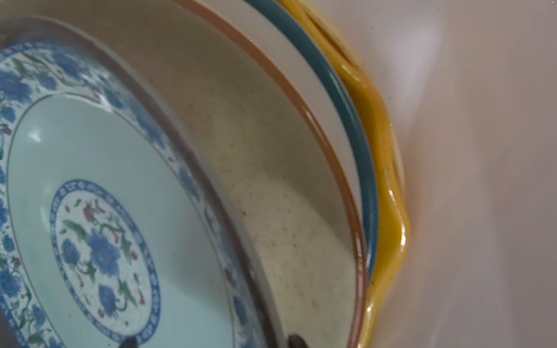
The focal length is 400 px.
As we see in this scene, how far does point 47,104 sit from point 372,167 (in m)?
0.102

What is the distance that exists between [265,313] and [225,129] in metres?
0.048

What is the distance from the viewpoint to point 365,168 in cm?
12.5

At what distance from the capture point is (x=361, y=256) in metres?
0.120

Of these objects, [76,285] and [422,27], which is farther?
[422,27]

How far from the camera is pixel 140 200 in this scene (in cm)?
12.3

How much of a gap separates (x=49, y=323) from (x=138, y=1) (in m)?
0.129

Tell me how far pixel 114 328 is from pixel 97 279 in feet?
0.061

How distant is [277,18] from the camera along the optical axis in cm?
11.3

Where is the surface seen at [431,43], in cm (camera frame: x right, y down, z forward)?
(6.0, -5.1, 17.4)

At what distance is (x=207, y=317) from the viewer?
12.7 centimetres

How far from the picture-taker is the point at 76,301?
0.149m

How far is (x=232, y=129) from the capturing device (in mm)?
114

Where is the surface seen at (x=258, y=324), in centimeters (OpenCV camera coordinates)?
(-0.5, 3.0, 9.2)

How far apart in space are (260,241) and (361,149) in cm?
4.0

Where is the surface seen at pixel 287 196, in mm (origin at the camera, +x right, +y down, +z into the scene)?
(1, 6, 121)

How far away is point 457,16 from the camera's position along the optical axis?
17.0cm

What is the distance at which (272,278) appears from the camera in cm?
13.4

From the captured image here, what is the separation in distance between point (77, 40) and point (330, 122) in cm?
7.0
